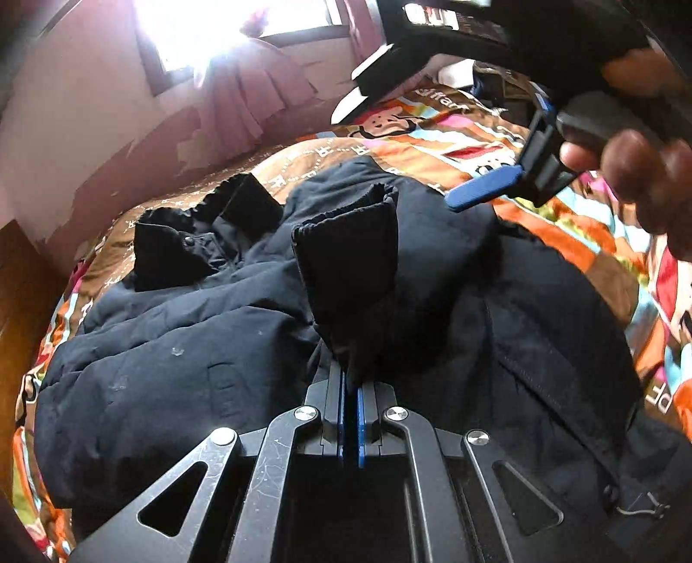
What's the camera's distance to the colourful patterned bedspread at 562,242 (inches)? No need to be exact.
8 in
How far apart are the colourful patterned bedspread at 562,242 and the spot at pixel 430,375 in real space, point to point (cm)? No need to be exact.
23 cm
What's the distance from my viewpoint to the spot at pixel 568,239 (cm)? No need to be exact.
22 cm
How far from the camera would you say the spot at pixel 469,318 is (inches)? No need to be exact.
6 in
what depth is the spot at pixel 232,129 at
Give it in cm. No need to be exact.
79 cm
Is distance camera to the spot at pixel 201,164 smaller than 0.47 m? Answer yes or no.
no
